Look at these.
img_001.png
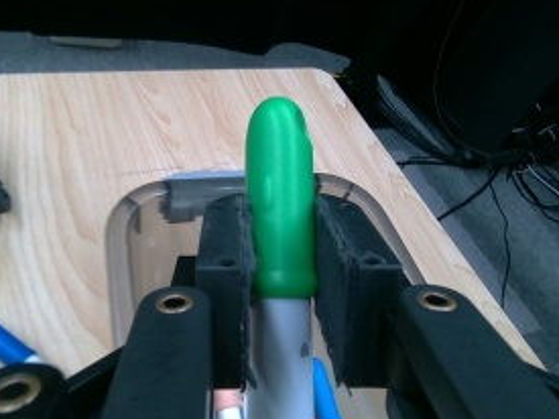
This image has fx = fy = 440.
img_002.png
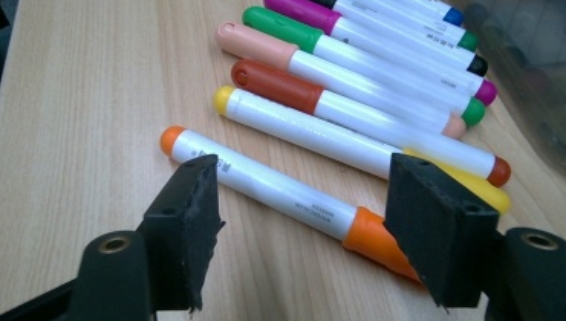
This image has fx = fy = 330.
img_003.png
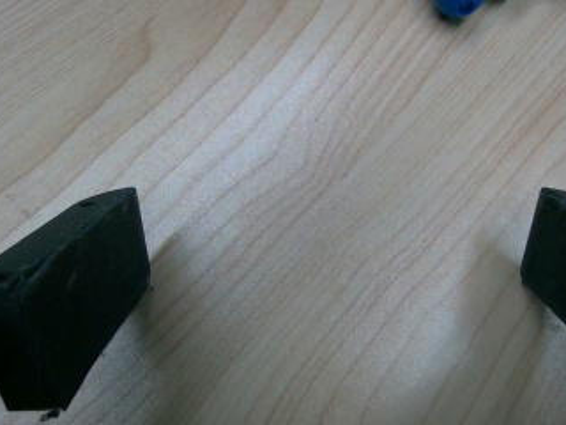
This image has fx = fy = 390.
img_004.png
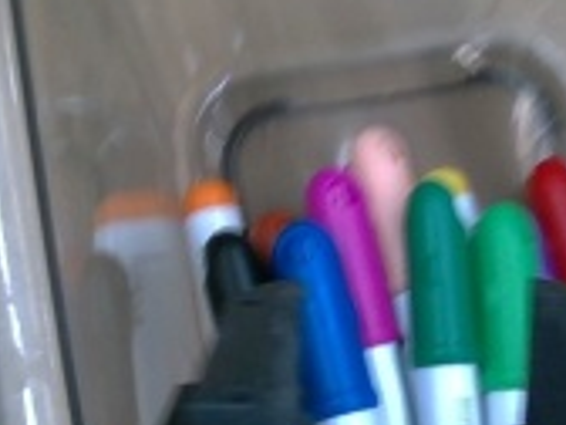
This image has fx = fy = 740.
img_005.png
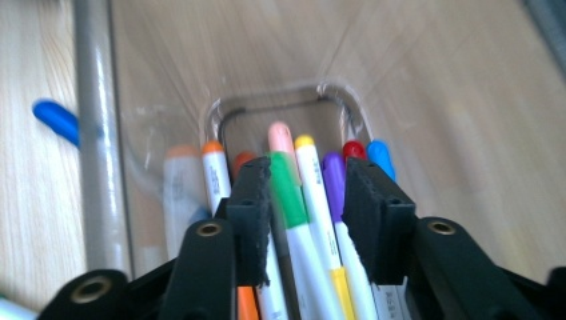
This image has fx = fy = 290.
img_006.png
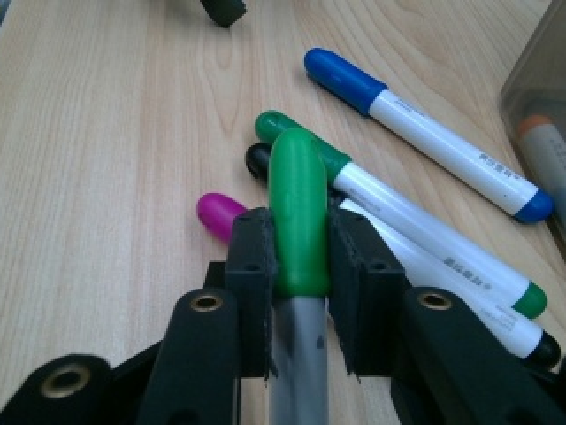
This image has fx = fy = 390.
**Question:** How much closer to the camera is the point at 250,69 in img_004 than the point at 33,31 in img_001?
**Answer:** 3.1 ft

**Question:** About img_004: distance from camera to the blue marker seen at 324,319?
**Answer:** 0.6 ft

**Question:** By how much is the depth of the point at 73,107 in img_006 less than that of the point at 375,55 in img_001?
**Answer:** 4.3 ft

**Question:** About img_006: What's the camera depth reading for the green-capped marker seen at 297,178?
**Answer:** 0.4 ft

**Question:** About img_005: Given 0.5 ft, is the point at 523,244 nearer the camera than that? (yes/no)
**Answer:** no

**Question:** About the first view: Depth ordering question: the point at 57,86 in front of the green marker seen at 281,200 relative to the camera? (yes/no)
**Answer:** no

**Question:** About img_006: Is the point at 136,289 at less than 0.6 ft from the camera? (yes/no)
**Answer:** yes

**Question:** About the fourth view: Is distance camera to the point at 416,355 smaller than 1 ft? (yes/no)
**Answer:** yes

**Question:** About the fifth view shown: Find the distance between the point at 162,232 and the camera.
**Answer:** 0.6 ft

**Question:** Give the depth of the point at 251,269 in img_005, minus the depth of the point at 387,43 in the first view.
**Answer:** -4.6 ft

